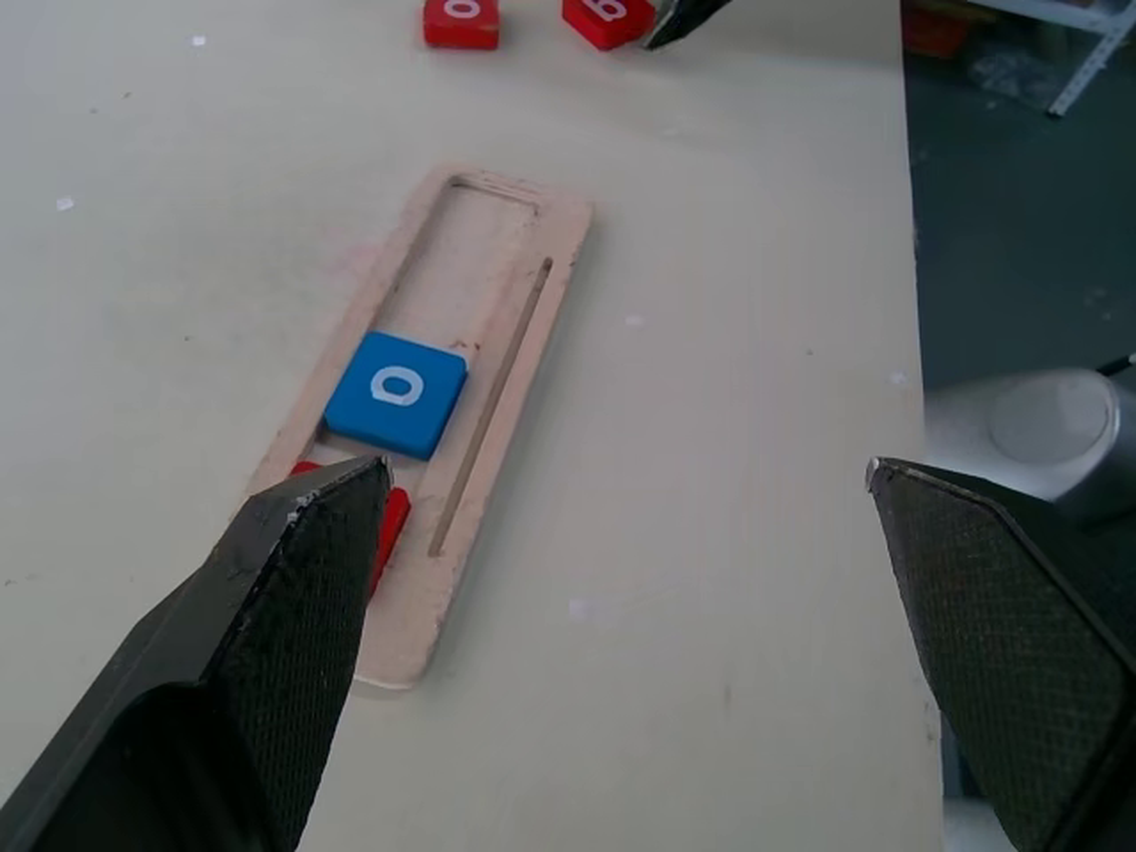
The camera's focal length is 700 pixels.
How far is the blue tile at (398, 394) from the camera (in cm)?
19.2
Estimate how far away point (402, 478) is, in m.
0.187
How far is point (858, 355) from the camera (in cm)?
22.8
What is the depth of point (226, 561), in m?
0.069
